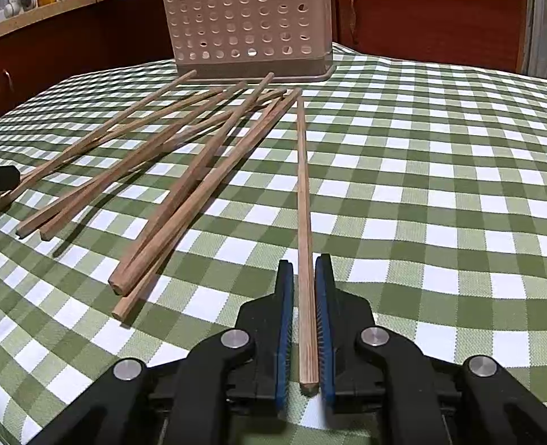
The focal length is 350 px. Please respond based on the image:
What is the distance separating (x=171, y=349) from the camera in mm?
118

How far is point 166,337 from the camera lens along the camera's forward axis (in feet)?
0.40

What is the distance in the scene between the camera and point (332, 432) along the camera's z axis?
0.290 ft

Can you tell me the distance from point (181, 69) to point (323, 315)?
1.184 ft

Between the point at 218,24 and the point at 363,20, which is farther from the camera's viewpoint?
the point at 363,20

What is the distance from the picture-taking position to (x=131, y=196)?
197mm

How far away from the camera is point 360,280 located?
131 mm

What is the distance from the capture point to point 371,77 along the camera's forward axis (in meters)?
0.32

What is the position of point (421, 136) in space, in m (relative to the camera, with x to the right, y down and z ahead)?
(0.099, -0.056, 0.213)

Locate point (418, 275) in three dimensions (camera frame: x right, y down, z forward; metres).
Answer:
(0.056, 0.022, 0.127)

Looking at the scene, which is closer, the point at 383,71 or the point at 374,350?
the point at 374,350

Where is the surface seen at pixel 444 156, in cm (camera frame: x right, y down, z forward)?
(10.4, -3.9, 19.2)

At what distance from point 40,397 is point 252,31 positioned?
1.096ft

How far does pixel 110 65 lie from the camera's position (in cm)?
91.4

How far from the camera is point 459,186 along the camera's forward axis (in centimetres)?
16.7

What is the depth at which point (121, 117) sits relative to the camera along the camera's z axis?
1.000ft

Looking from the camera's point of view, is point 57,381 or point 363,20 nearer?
point 57,381

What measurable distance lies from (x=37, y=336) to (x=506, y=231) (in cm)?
21.8

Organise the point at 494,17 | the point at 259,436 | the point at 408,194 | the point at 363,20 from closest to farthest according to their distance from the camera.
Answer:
1. the point at 259,436
2. the point at 408,194
3. the point at 494,17
4. the point at 363,20

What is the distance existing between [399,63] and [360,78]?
7.4 centimetres

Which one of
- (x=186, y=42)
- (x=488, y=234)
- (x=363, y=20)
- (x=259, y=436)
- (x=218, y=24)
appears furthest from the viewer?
(x=363, y=20)

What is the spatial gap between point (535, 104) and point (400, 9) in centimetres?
40.4

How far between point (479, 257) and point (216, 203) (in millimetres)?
131
